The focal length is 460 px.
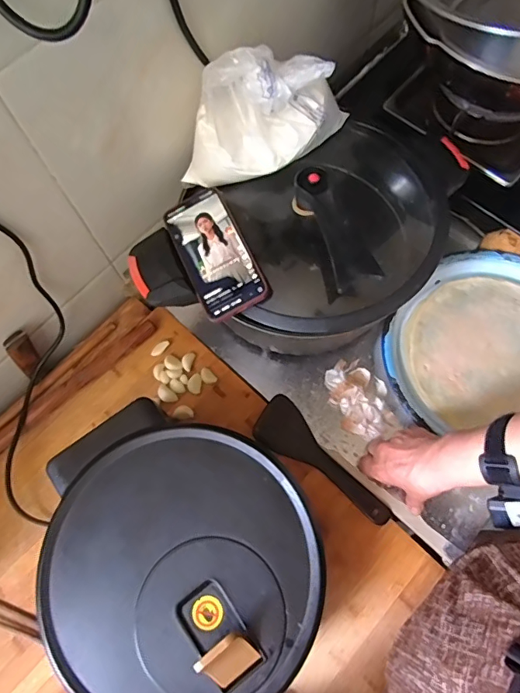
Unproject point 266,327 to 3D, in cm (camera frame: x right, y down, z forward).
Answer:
(0.8, -2.2, 53.7)

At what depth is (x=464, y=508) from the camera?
59.6cm

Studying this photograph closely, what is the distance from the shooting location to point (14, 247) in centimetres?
50.4

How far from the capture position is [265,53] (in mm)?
458

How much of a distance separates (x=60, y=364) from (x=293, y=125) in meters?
0.450

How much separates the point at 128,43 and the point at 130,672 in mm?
619

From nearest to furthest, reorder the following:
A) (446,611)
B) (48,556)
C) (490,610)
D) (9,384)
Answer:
1. (490,610)
2. (446,611)
3. (48,556)
4. (9,384)

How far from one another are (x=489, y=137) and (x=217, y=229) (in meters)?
0.438

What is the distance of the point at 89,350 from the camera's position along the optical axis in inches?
26.56

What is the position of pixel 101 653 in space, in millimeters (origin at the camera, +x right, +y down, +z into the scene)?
(-156, 302, 455)

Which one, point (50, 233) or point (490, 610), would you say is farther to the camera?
point (50, 233)

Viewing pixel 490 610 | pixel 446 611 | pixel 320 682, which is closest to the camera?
pixel 490 610

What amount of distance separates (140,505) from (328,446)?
257 millimetres

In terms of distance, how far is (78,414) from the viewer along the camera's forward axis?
0.655 metres

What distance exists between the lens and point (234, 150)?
53.8 centimetres

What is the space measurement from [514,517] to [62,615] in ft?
1.499

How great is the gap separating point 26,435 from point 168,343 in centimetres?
23.0

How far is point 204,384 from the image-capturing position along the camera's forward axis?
25.82 inches

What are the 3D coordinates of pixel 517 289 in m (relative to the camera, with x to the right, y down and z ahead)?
(0.383, -0.085, 0.689)

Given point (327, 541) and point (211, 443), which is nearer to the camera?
point (211, 443)

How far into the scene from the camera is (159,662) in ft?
1.468

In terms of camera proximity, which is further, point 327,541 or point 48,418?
point 48,418

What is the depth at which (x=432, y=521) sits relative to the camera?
589mm
